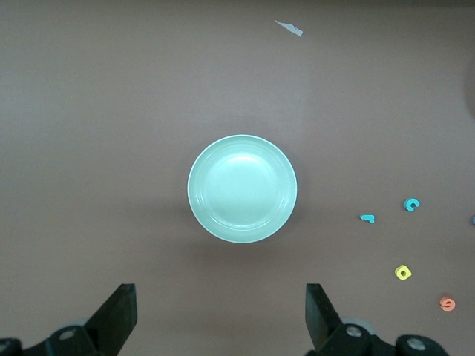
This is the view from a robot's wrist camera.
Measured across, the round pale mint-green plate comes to 198mm.
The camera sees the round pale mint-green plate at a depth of 539mm.
